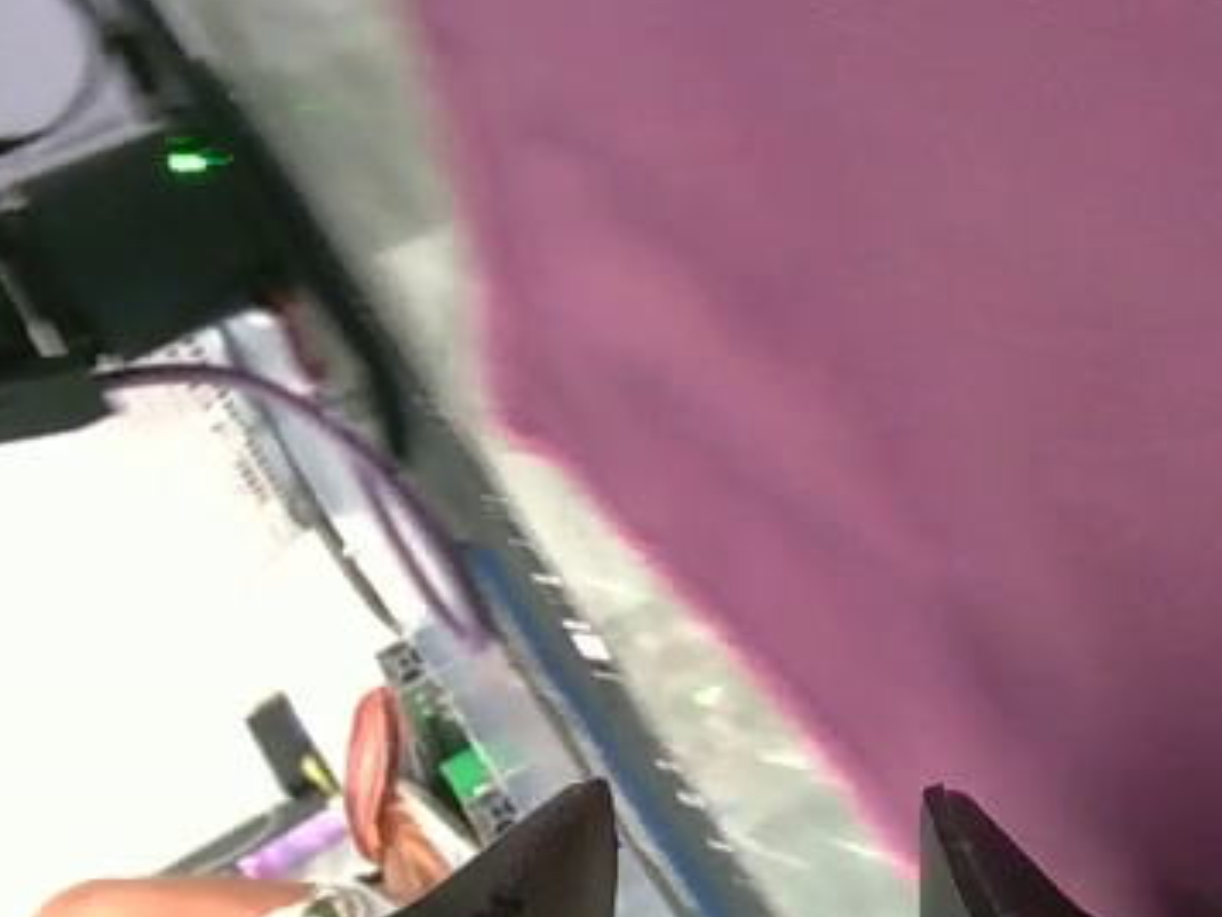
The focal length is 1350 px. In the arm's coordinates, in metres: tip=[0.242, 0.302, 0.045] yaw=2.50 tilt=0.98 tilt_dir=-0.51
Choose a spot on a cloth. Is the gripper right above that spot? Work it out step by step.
Cloth: pixel (1220, 331)
Spot straight below the gripper: (976, 690)
Offset right in the image ≈ 0.016 m
Offset up in the image ≈ 0.068 m
Image right, in the arm's axes = (cos(yaw), sin(yaw)) = (cos(2.50), sin(2.50)) = (-0.801, 0.598)
Image up, in the arm's axes = (-sin(yaw), cos(yaw)) = (-0.598, -0.801)
Move = offset right × image right + offset up × image up = 0.016 × (-0.801, 0.598) + 0.068 × (-0.598, -0.801) = (-0.053, -0.045) m
New position = tip + move = (0.242, 0.302) + (-0.053, -0.045) = (0.189, 0.257) m
Length of the move = √((-0.053)² + (-0.045)²) = 0.070 m
Lined up (within 0.02 m)? 0.070 ≥ 0.02, so no
